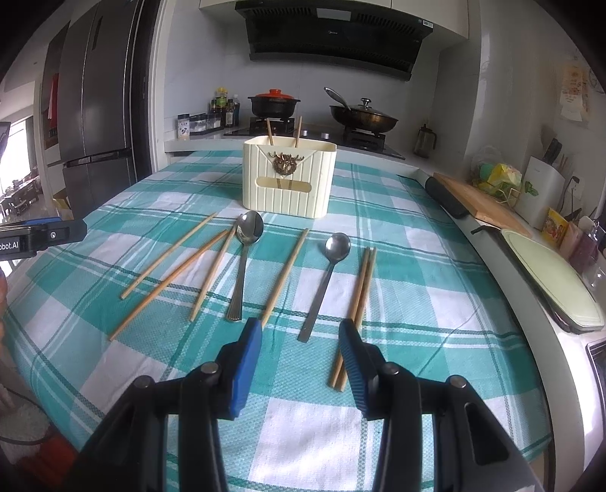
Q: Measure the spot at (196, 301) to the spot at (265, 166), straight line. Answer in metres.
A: About 0.252 metres.
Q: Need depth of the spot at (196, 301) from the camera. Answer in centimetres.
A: The spot at (196, 301) sits about 23.0 centimetres away.
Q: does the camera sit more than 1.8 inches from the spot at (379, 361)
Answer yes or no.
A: Yes.
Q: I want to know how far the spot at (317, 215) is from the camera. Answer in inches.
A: The camera is 16.4 inches from the spot at (317, 215).
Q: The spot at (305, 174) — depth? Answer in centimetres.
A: About 36.8 centimetres from the camera.
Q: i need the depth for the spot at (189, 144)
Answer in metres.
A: Close to 0.788 metres.
